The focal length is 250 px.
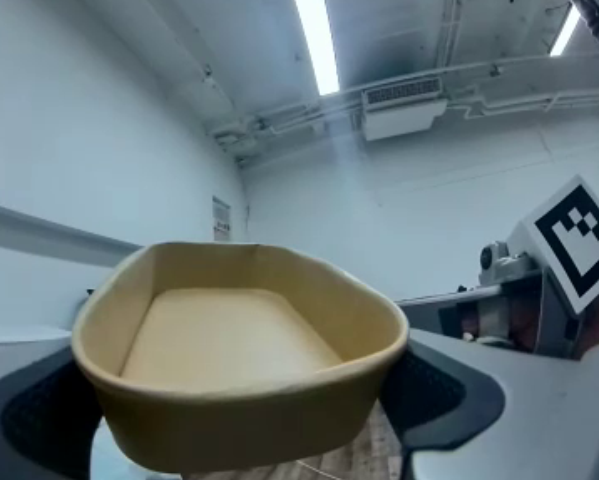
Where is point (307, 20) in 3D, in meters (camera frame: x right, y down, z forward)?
(0.130, -1.597, 1.490)

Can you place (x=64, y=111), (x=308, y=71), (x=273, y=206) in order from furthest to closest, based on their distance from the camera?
1. (x=273, y=206)
2. (x=308, y=71)
3. (x=64, y=111)

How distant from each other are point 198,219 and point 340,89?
2024mm

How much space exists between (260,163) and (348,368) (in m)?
3.866

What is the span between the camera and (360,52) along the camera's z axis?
2.299m

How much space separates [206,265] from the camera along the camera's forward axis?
200 millimetres

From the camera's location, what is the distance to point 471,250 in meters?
3.014

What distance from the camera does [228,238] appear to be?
117.28 inches

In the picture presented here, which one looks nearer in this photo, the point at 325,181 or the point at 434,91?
the point at 434,91

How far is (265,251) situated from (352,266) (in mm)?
3149

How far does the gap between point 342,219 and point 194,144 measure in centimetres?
207.1

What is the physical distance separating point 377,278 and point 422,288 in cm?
56.7

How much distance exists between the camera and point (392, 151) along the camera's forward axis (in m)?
3.370

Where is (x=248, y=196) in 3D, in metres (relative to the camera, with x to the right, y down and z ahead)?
(-0.753, -0.651, 3.673)

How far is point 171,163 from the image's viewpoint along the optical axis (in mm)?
2013

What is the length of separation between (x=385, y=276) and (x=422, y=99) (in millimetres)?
2170

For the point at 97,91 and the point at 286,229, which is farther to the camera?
the point at 286,229

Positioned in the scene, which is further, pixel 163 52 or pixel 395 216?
pixel 395 216

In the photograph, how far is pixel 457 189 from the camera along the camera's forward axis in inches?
123.52

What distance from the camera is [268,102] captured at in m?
2.758

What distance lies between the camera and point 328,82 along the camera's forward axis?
2.147 meters

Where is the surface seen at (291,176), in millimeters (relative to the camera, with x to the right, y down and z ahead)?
(-94, -918, 3592)

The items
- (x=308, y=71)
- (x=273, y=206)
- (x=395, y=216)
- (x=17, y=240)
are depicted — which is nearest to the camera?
(x=17, y=240)
